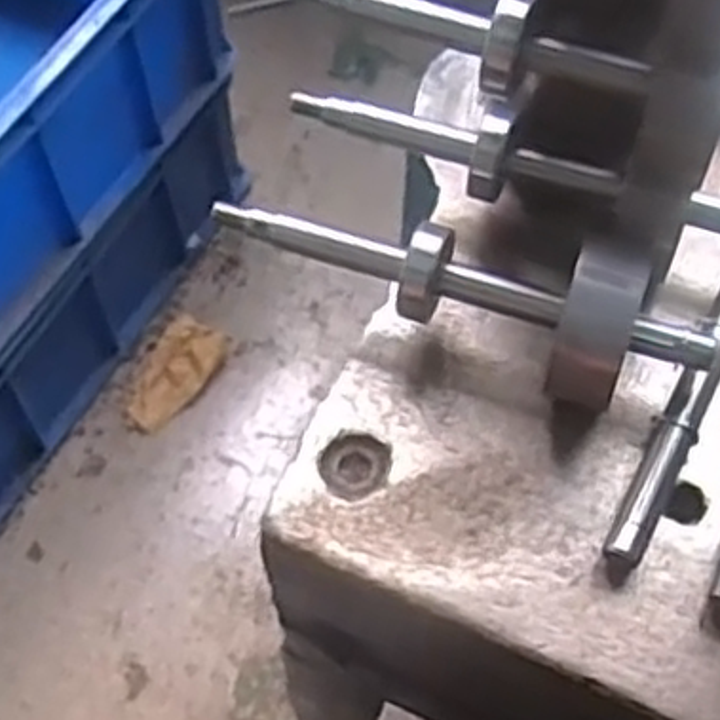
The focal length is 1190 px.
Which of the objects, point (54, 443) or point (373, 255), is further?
point (54, 443)

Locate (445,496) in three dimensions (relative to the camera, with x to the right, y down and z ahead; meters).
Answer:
(0.027, 0.042, 0.370)

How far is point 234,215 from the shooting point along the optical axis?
38.6 cm

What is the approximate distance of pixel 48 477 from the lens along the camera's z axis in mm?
856

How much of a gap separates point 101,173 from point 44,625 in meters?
0.303

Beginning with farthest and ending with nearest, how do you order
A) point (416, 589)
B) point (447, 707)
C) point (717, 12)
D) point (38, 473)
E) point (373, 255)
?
point (38, 473) → point (447, 707) → point (373, 255) → point (416, 589) → point (717, 12)

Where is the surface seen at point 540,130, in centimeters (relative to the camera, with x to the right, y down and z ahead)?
(6.0, -7.7, 39.4)

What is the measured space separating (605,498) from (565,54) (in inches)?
5.31

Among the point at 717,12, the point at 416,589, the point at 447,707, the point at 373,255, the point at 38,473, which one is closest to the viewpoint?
the point at 717,12

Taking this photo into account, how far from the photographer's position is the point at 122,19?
2.300 feet

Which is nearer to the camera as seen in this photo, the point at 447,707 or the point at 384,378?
the point at 384,378

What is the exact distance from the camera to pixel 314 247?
390 millimetres

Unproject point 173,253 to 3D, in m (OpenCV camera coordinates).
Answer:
(-0.141, -0.081, 0.909)

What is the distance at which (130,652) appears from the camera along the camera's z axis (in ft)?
2.615

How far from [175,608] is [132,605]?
30 mm

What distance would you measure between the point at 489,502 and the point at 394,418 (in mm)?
41

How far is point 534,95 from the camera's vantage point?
392 mm

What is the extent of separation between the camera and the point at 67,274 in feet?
2.553

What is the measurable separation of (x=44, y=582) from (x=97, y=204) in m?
0.260

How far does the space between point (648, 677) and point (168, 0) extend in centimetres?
54.8

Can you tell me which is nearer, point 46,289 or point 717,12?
point 717,12

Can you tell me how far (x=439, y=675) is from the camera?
0.748m

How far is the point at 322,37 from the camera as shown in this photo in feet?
3.529
